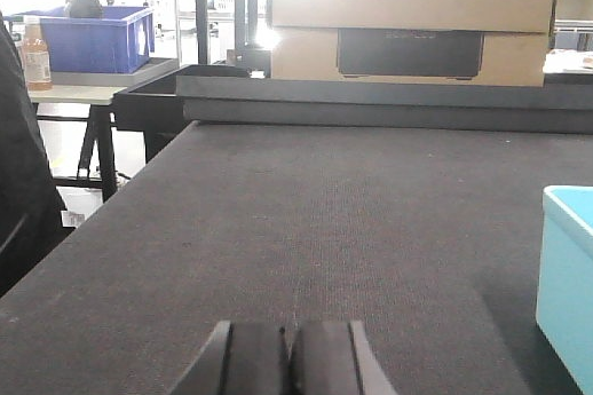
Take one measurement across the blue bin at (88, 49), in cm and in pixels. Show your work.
Real size: about 12.2 cm
Edges: (88, 18), (88, 72)
Apparent size = 72 - 18 = 54 px
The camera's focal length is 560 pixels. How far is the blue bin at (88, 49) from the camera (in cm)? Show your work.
Distance = focal length * real size / apparent size = 560 * 12.2 / 54 = 126.5 cm
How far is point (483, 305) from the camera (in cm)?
43.6
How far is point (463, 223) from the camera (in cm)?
58.6
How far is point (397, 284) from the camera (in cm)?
46.4
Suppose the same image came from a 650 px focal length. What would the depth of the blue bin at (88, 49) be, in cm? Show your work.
Distance = focal length * real size / apparent size = 650 * 12.2 / 54 = 146.9 cm
